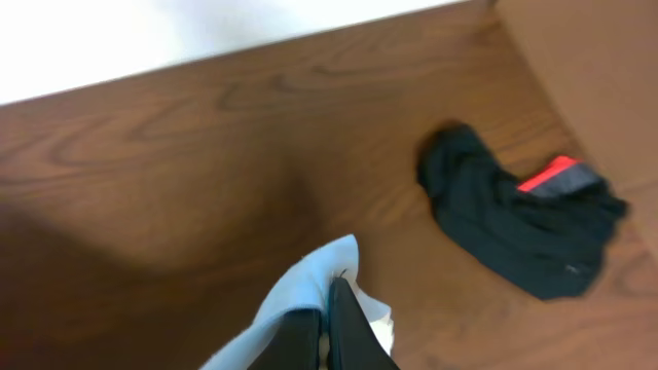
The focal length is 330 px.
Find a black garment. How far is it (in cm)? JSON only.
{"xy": [536, 236], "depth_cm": 46.0}
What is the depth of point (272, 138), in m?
0.511
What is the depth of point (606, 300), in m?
0.486
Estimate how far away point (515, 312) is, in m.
0.466
